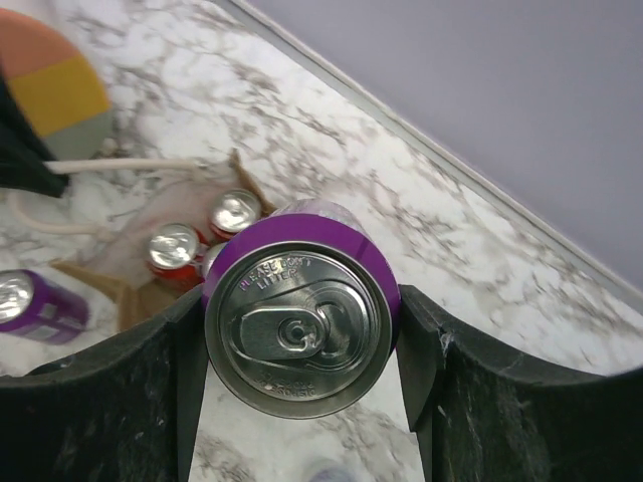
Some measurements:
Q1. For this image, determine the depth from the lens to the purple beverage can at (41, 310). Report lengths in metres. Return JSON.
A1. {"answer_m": 0.392}

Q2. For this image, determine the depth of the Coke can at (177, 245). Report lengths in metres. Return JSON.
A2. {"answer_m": 0.412}

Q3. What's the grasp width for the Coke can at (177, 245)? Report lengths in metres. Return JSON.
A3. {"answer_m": 0.054}

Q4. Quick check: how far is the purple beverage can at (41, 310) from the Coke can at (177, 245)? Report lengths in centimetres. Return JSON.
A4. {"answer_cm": 14.7}

